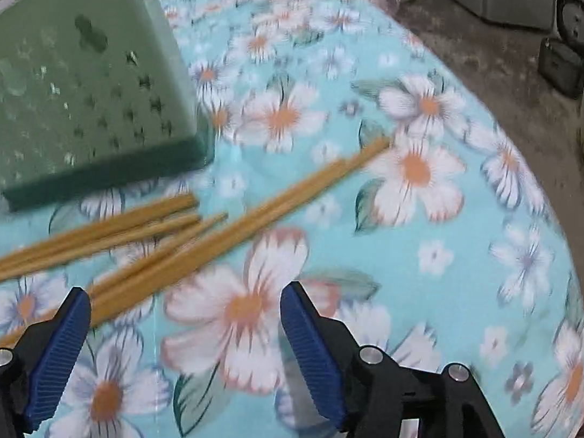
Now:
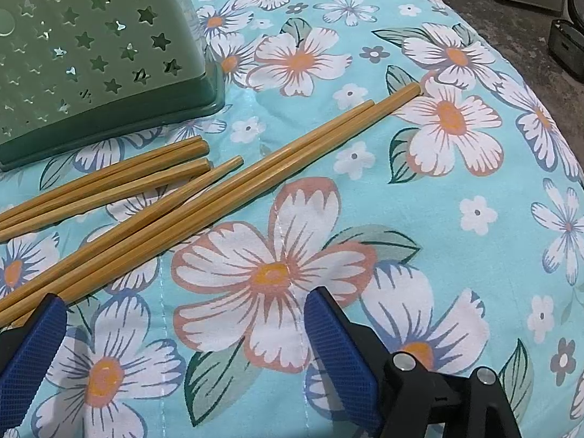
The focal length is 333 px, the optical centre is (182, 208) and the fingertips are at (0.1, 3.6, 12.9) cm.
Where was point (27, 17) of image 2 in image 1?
[38, 78]
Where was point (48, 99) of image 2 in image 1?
[56, 151]
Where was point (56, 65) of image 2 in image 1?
[64, 123]
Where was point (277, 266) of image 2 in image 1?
[249, 300]
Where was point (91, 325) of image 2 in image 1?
[95, 353]
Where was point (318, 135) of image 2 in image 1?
[294, 191]
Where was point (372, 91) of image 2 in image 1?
[345, 147]
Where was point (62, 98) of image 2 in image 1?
[68, 151]
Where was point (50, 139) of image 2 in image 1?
[57, 185]
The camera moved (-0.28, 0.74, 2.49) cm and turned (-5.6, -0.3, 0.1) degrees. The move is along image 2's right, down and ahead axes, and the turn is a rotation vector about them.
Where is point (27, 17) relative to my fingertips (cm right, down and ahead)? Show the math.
In image 1: (38, 78)
Lens distortion: too large to triangulate
Depth by eye ≈ 13.9 cm
Right of the camera ≈ -8.2 cm
Down from the camera ≈ -10.0 cm
Offset = (right, down, depth) - fingertips = (-8.2, -10.0, 13.9) - (0.1, 3.6, 12.9) = (-8.3, -13.6, 1.0) cm
Between the fingers? no
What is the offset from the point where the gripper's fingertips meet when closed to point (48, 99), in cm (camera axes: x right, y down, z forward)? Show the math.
In image 1: (56, 151)
Lens distortion: too large to triangulate
Depth by eye ≈ 18.5 cm
Right of the camera ≈ -8.3 cm
Down from the camera ≈ -6.7 cm
Offset = (right, down, depth) - fingertips = (-8.3, -6.7, 18.5) - (0.1, 3.6, 12.9) = (-8.4, -10.3, 5.6) cm
Between the fingers? no
